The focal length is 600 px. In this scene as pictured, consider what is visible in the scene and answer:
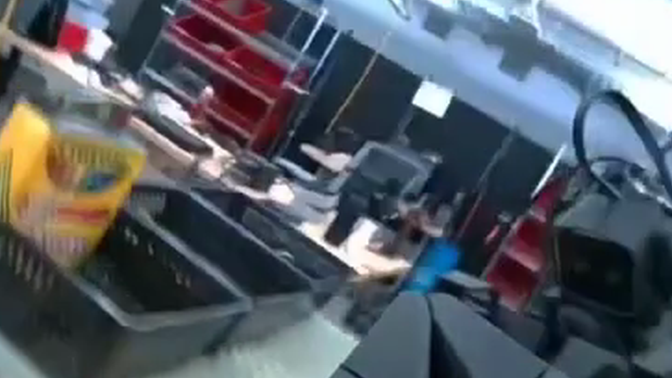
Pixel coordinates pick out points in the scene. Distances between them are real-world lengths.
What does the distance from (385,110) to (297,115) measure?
68.2 cm

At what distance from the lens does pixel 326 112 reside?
14.740ft

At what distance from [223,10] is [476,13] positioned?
190.6 cm

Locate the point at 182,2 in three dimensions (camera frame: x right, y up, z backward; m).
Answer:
(-1.167, 1.420, -4.741)

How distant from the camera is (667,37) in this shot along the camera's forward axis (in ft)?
10.678

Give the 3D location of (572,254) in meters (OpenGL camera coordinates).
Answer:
(0.117, -0.032, -0.287)

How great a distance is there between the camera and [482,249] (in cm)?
392.2

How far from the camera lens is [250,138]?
4566 millimetres

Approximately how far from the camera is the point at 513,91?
161.55 inches

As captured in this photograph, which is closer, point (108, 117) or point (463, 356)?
point (463, 356)

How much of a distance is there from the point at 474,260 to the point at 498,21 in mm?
1656

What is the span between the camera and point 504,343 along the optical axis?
7.9cm

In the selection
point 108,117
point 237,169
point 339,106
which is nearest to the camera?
point 108,117

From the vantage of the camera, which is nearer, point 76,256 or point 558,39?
point 76,256

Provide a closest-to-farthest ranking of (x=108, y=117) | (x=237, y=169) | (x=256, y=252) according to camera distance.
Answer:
1. (x=108, y=117)
2. (x=256, y=252)
3. (x=237, y=169)

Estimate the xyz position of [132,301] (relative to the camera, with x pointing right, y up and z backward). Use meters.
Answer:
(-0.127, -0.071, -0.382)

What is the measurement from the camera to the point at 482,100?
4144mm

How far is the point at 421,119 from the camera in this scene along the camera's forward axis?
4243 mm

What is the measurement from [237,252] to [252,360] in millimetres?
103

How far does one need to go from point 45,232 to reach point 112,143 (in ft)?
0.193

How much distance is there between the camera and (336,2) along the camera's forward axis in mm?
4473

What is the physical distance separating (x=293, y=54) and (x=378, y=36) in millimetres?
659

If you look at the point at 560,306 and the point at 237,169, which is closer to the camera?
the point at 560,306
